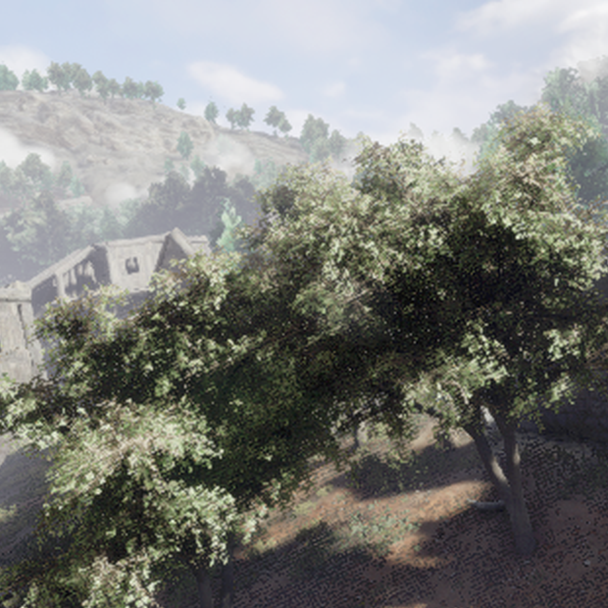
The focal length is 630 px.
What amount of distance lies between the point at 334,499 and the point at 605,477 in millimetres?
7919

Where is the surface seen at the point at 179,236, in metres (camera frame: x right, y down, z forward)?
(-5.23, -3.18, 29.46)

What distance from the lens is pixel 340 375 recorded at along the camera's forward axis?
11.9 meters

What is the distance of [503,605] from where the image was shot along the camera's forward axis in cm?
1113

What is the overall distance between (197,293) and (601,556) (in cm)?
868

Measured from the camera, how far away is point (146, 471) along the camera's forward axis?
344 inches

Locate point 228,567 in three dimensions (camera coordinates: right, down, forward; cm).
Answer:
(-123, 484, 1292)

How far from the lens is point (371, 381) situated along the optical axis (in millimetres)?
12397

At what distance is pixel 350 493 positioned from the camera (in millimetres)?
18880

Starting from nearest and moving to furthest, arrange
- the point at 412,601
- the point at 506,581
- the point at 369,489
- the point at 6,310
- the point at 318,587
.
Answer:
the point at 506,581 < the point at 412,601 < the point at 318,587 < the point at 369,489 < the point at 6,310

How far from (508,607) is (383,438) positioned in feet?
34.3

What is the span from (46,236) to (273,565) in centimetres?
7037

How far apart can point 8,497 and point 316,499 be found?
686 inches

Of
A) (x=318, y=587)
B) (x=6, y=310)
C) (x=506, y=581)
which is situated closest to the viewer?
(x=506, y=581)

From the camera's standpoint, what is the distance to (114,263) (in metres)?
39.3

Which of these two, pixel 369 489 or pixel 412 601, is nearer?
pixel 412 601

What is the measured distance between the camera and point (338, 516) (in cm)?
1764

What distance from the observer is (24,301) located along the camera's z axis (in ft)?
67.3

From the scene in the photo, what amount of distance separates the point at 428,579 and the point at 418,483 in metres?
4.68

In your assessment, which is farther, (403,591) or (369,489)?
(369,489)

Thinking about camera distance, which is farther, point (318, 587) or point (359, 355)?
point (318, 587)

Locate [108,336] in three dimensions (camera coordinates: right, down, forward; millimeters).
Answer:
(-2748, 403, 10179)

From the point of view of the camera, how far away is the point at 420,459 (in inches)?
690
